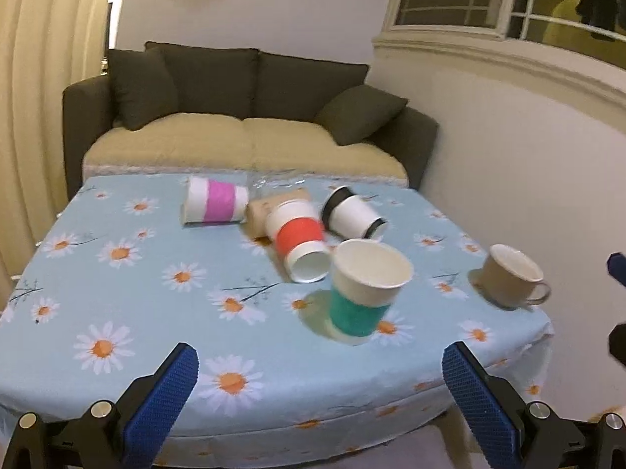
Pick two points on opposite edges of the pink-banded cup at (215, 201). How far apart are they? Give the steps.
True span ≈ 6.5 cm
Edges: (212, 225), (219, 181)
Span in pixels = sqrt((219 - 212)^2 + (225 - 181)^2) = 45 px
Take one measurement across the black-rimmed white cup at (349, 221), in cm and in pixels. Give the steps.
True span ≈ 7.1 cm
Edges: (337, 236), (366, 202)
Span in pixels = sqrt((366 - 337)^2 + (236 - 202)^2) = 45 px
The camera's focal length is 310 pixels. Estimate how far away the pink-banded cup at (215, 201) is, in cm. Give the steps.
Distance = focal length * true span / span in pixels = 310 * 6.5 / 45 = 44.8 cm
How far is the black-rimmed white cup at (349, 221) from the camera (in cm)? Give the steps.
Distance = focal length * true span / span in pixels = 310 * 7.1 / 45 = 48.9 cm
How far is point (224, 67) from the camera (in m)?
1.107
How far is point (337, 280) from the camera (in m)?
0.276
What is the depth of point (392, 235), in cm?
53.7
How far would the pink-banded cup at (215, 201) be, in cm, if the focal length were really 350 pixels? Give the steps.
Distance = focal length * true span / span in pixels = 350 * 6.5 / 45 = 50.6 cm
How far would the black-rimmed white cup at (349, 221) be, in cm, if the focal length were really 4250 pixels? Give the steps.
Distance = focal length * true span / span in pixels = 4250 * 7.1 / 45 = 670.6 cm
